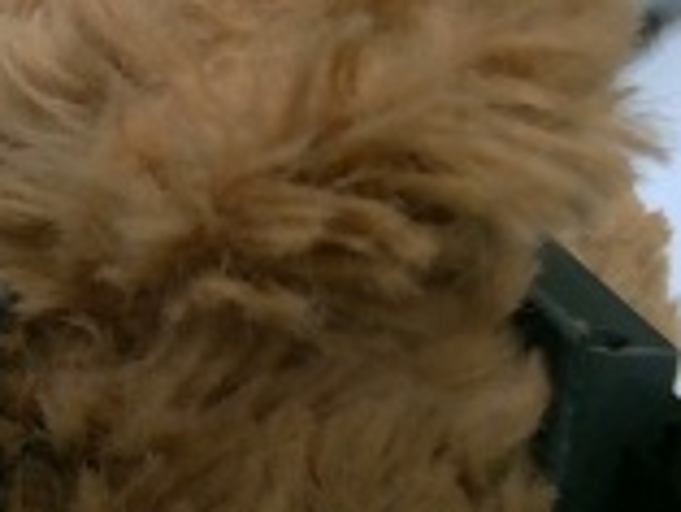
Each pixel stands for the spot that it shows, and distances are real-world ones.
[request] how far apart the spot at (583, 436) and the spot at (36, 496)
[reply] 45 mm
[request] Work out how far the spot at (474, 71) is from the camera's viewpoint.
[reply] 88 mm
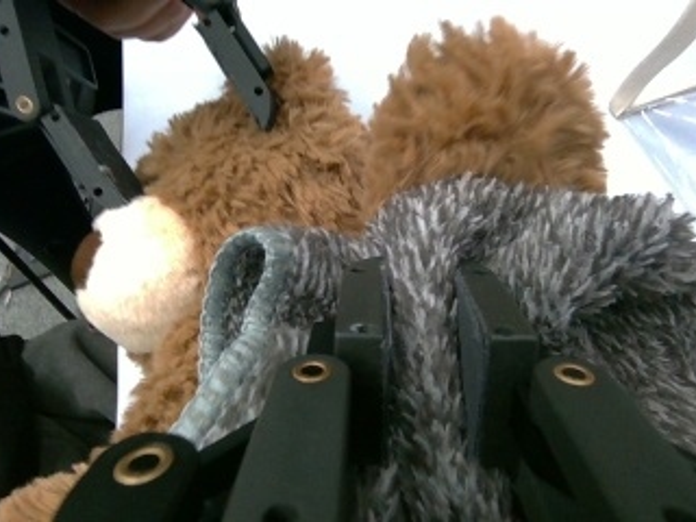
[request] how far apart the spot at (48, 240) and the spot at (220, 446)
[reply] 483 mm
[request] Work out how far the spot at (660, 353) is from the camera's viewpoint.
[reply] 95 mm
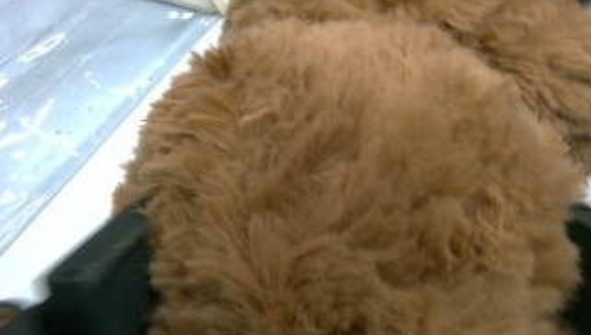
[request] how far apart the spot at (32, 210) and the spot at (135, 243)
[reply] 173 mm
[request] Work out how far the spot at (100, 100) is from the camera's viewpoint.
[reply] 257 mm
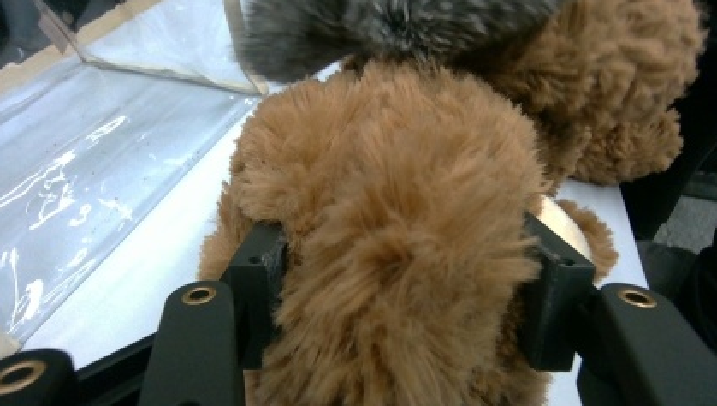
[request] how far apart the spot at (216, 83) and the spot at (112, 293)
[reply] 201 mm
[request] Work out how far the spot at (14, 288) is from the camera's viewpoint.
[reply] 204 mm
